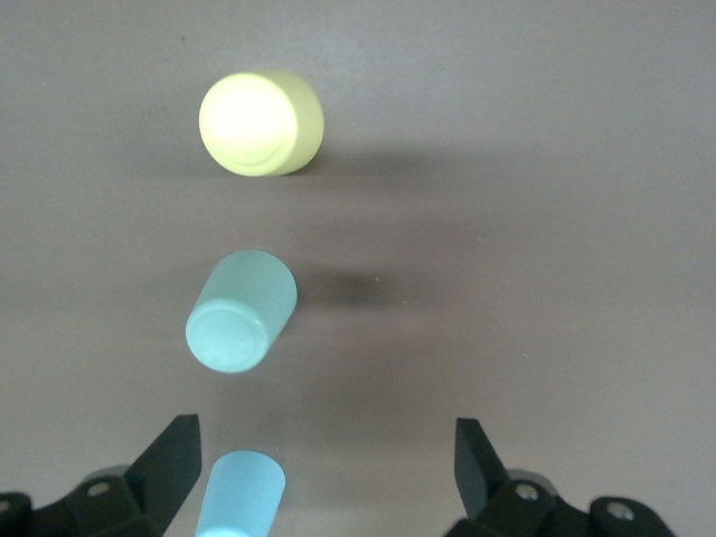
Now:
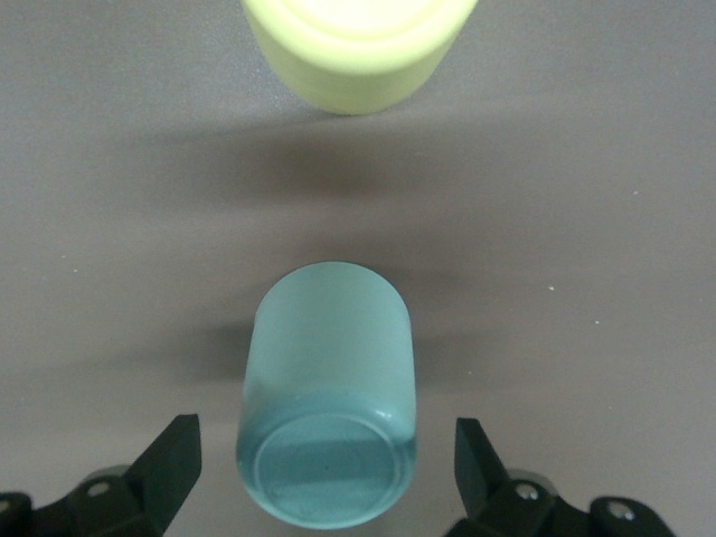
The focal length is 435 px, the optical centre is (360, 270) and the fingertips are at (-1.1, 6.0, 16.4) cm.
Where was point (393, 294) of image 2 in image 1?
[286, 274]
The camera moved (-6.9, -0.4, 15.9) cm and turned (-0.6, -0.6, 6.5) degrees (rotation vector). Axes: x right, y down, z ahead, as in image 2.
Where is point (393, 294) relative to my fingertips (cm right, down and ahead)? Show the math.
In image 1: (286, 274)
Lens distortion: small
With the camera's turn undone = (286, 274) rotated by (0.6, 0.6, -6.5) degrees = (291, 278)
Shift in x = 291 - 393 = -102 px
Pixels from centre = 291 - 360 = -69 px
Depth = (focal length * move right - pixels from centre * move ahead) / shift = (435 * (-6.9) - (-69) * 15.9) / (-102) = (-3001.5 - (-1097.1)) / (-102) = -1904.4 / (-102) = 18.7 cm
Right of the camera = (x - centre x) * depth / focal length = (393 - 360) * 18.7 / 435 = 1.4 cm
Down from the camera = (y - centre y) * depth / focal length = (294 - 270) * 18.7 / 435 = 1.0 cm
From the fingertips = (right, down, depth) - fingertips = (1.4, 1.0, 18.7) - (-1.1, 6.0, 16.4) = (2.5, -5.0, 2.3) cm
Between the fingers? no
